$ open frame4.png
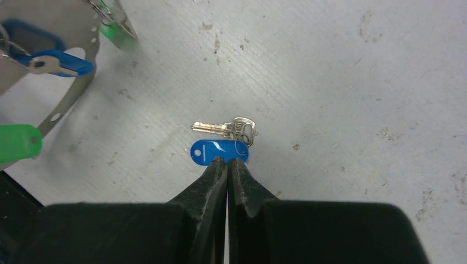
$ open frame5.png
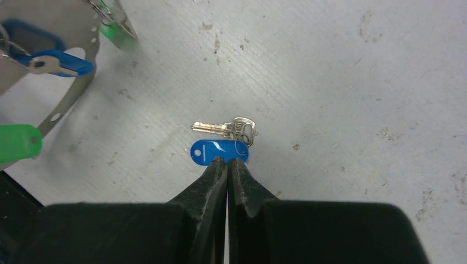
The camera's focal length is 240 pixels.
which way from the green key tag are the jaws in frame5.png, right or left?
right
